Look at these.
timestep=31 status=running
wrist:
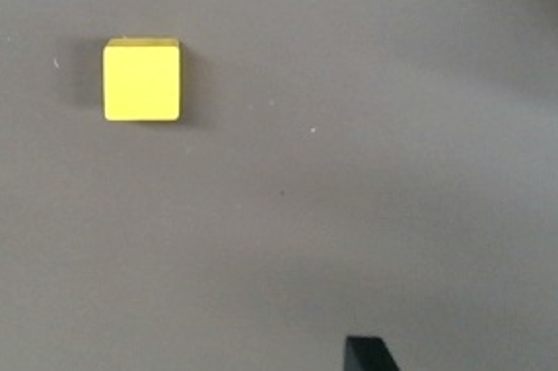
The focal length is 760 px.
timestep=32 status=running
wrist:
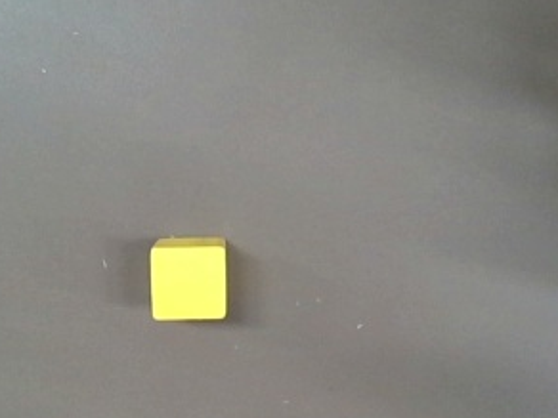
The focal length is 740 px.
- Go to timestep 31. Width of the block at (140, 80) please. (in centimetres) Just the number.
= 5.4
